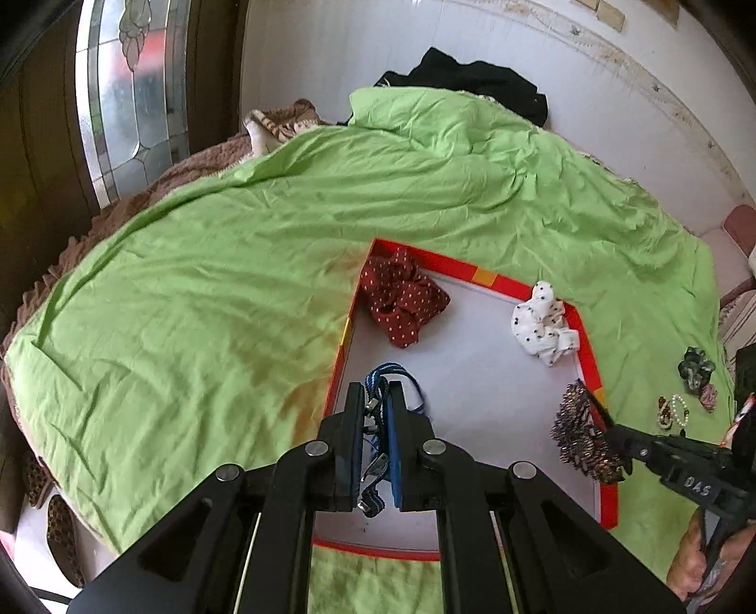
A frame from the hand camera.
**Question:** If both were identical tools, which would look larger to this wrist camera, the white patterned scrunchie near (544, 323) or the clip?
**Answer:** the clip

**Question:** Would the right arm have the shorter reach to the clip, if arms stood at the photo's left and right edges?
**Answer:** yes

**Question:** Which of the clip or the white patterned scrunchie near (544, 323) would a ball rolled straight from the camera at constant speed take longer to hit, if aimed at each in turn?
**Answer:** the white patterned scrunchie

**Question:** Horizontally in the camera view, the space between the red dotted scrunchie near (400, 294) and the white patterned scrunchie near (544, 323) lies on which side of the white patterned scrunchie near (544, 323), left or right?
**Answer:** left

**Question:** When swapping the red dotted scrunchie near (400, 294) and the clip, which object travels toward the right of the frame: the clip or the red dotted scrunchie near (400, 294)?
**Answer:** the red dotted scrunchie

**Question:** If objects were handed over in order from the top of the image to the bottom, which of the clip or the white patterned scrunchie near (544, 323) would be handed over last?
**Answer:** the clip

